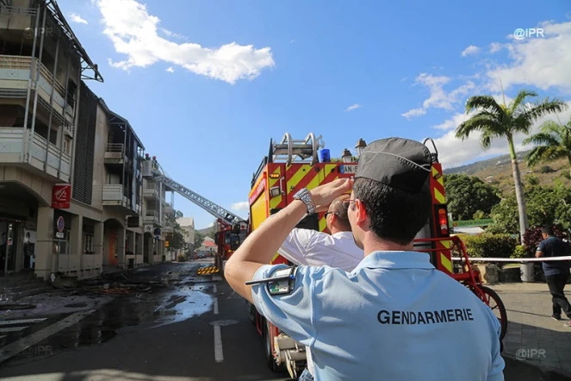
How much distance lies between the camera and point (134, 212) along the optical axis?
30438 millimetres

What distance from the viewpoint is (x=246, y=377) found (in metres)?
5.05

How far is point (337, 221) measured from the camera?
2539 mm

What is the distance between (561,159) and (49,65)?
87.3 ft

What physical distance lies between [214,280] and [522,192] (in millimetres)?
15303

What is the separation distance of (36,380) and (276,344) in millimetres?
3496

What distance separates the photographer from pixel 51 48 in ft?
58.3

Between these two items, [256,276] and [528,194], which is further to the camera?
[528,194]

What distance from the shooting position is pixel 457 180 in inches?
1889

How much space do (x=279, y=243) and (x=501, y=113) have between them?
17998 mm

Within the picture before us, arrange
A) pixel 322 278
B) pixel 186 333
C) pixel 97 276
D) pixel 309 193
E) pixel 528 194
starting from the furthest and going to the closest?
pixel 528 194, pixel 97 276, pixel 186 333, pixel 309 193, pixel 322 278

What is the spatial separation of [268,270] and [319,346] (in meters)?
0.27

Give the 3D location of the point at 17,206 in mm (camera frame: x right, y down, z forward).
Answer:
(-13386, 796, 18719)

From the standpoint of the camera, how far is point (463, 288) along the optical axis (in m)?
1.14

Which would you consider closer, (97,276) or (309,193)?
(309,193)

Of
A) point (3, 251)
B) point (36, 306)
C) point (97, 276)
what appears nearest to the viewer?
point (36, 306)

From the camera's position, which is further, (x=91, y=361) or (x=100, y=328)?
(x=100, y=328)

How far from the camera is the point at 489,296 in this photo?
6.23 m

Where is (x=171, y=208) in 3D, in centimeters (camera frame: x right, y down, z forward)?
(-1918, 298, 6319)

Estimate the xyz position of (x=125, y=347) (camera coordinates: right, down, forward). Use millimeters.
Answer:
(-2855, 2802, 6676)

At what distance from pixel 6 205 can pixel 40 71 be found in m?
6.57

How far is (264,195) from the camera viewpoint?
523 centimetres

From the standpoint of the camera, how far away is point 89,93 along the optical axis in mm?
22312
